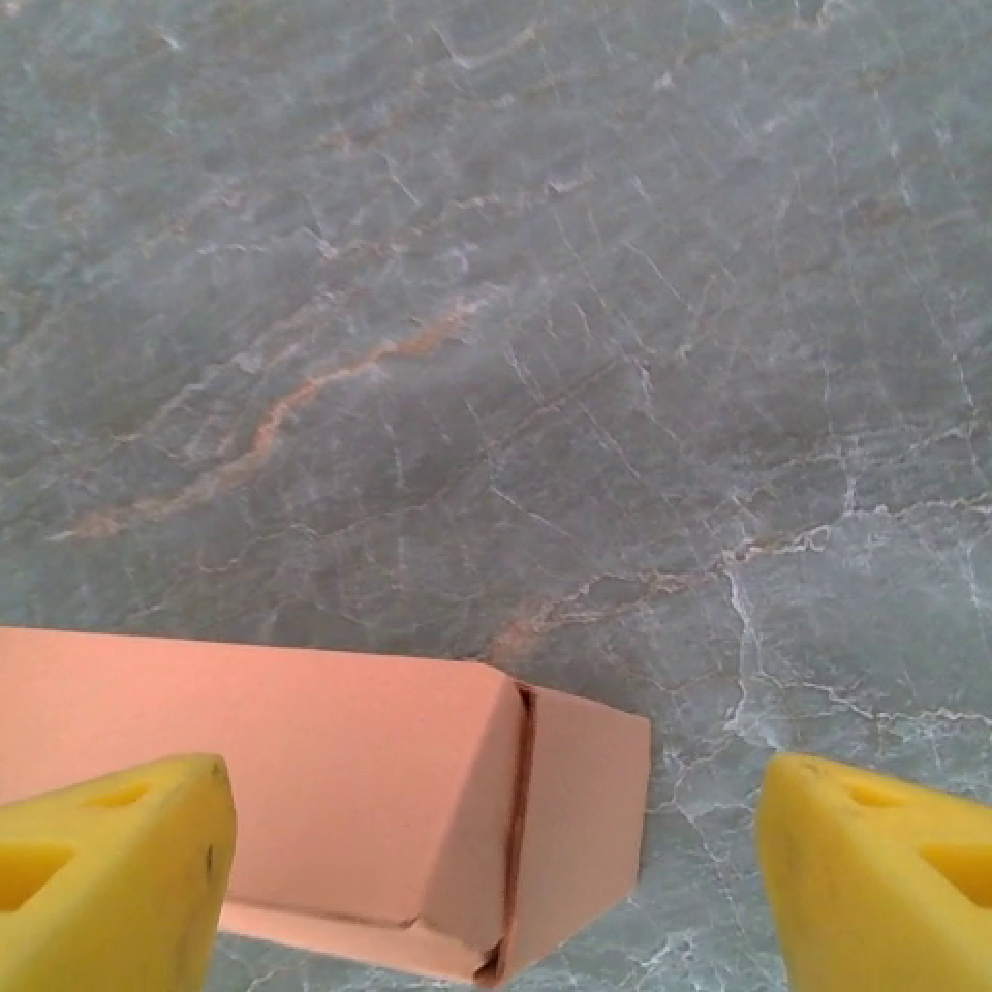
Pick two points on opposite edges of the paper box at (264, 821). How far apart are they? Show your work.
Actual span ~ 4.2 cm
Edges: (250, 936), (285, 650)
Span in the image = sqrt((285 - 250)**2 + (936 - 650)**2) = 288 px
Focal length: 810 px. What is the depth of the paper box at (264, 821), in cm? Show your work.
Distance = focal length * actual span / span in the image = 810 * 4.2 / 288 = 11.8 cm
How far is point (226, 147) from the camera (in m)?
0.313
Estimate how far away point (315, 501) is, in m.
0.261
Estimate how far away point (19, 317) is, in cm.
33.4
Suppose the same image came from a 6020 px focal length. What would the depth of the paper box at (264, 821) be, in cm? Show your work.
Distance = focal length * actual span / span in the image = 6020 * 4.2 / 288 = 87.8 cm
